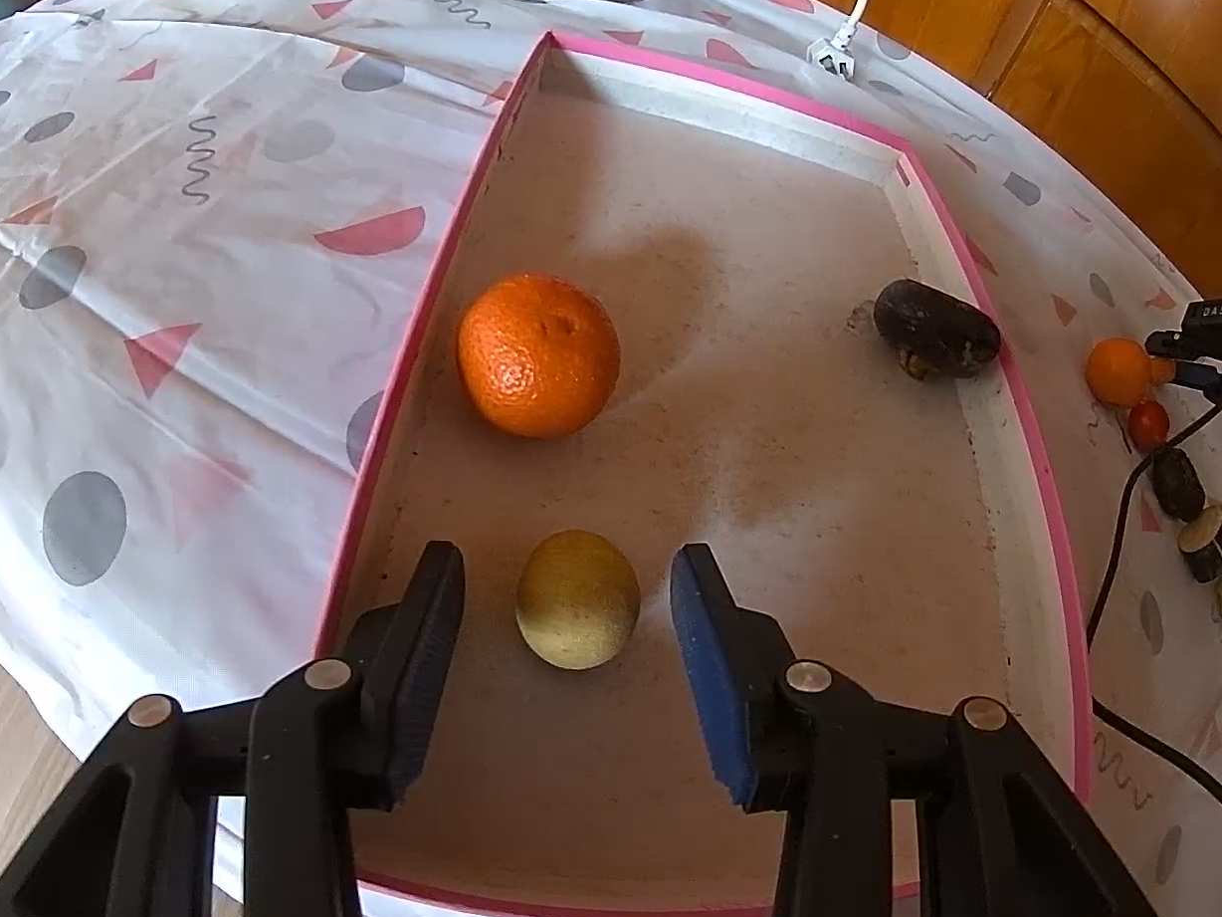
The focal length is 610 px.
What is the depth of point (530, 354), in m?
0.129
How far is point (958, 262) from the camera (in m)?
0.205
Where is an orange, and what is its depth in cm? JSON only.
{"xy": [537, 368], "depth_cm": 12.9}
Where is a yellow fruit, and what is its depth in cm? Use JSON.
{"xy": [577, 597], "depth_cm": 11.2}
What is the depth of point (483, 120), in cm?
23.8
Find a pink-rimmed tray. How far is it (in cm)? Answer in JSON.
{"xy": [1023, 401], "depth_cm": 16.1}
